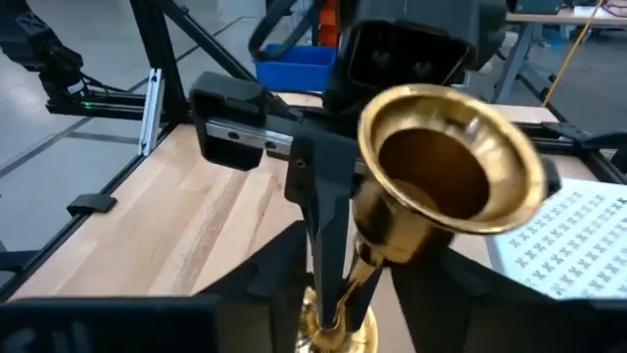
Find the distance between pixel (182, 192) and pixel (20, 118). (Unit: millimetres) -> It's about 2700mm.
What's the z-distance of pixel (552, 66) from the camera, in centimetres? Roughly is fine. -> Estimated at 295cm.
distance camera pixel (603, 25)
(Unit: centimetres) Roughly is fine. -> Estimated at 164cm.
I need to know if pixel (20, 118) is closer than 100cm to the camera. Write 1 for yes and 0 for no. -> 0
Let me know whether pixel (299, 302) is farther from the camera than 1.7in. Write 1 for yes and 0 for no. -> 1
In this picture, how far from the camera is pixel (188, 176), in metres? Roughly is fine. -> Its depth is about 0.48m.
